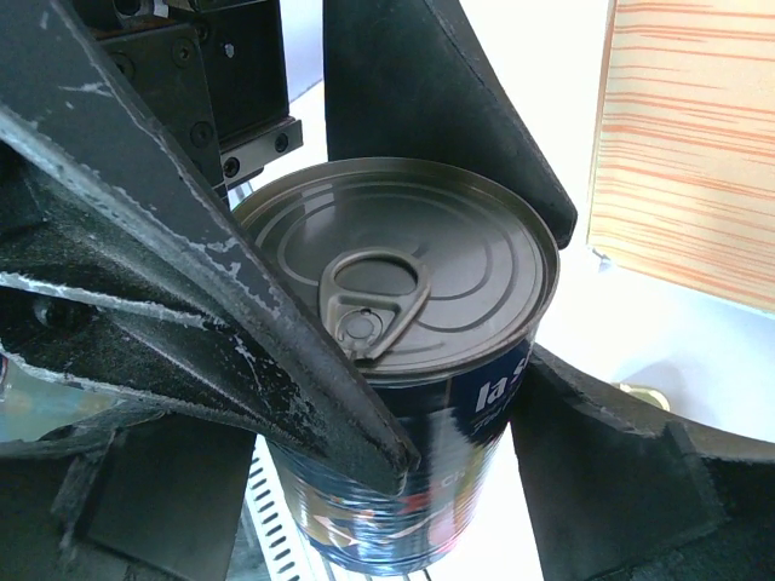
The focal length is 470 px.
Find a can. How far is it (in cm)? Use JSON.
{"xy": [424, 263], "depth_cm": 9.3}
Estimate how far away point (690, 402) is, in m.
0.35
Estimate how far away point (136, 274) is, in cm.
7.4
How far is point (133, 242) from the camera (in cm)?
7.1
